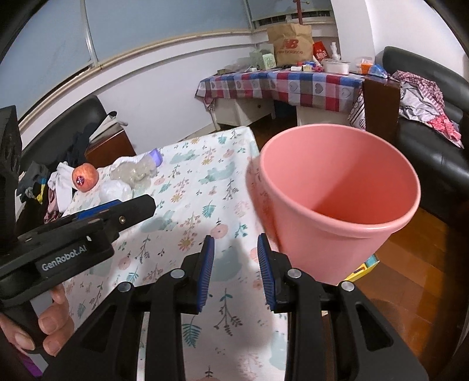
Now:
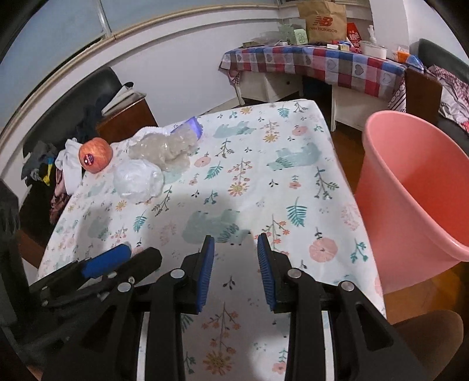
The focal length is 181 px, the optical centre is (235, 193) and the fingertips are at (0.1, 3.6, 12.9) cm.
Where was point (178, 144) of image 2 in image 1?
[142, 169]
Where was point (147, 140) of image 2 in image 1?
[122, 167]
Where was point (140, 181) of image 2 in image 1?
[116, 194]
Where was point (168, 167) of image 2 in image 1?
[136, 186]
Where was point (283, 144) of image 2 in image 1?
[213, 165]
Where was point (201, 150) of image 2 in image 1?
[160, 173]
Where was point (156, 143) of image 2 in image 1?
[127, 169]
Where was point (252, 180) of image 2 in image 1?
[186, 192]
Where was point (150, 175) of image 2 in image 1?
[122, 190]
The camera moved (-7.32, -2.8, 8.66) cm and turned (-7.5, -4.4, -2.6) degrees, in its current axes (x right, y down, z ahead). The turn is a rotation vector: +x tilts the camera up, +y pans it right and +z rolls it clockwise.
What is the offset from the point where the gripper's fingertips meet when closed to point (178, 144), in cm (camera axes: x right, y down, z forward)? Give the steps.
In image 1: (142, 169)
Lens distortion: too large to triangulate
Estimated depth ~ 22.4 cm
Right of the camera ~ -7.5 cm
Down from the camera ~ -6.4 cm
Offset = (right, down, depth) - fingertips = (-7.5, -6.4, 22.4) - (0.1, 3.6, 12.9) = (-7.6, -10.0, 9.5) cm
Between the fingers? no
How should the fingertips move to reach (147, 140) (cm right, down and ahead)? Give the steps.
In image 1: (122, 167)
Lens distortion: too large to triangulate
Estimated depth ~ 21.8 cm
Right of the camera ~ -11.9 cm
Down from the camera ~ -7.1 cm
Offset = (right, down, depth) - fingertips = (-11.9, -7.1, 21.8) - (0.1, 3.6, 12.9) = (-12.0, -10.7, 8.9) cm
Between the fingers? no
